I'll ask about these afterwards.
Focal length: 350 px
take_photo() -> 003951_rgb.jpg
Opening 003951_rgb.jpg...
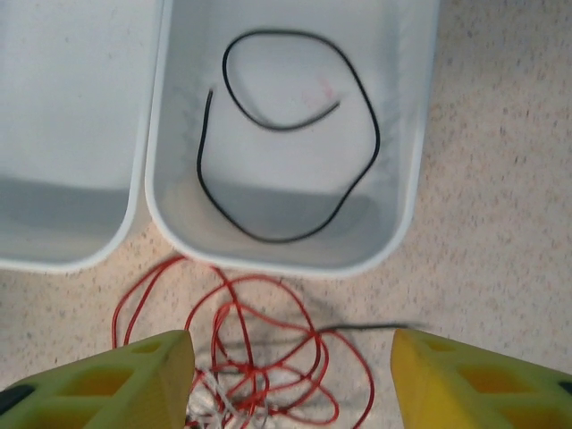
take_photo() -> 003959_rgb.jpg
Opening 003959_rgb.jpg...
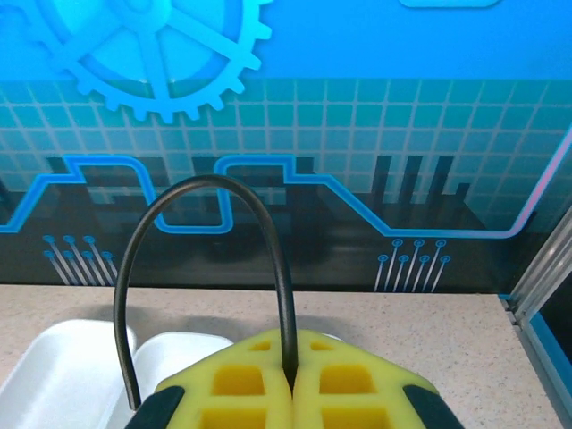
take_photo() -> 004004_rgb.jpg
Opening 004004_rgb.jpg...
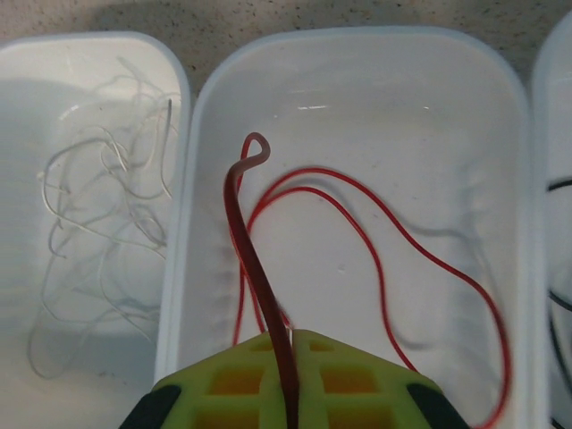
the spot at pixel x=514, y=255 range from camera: 6.0 inches.
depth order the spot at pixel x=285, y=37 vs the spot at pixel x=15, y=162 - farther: The spot at pixel x=15, y=162.
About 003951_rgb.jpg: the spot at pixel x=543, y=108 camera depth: 10.7 inches.
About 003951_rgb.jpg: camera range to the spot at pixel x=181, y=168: 9.7 inches.
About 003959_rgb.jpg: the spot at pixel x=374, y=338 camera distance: 23.6 inches.
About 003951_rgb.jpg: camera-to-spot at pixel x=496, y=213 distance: 10.8 inches.
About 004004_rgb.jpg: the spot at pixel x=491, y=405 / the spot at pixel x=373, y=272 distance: 3.5 inches.
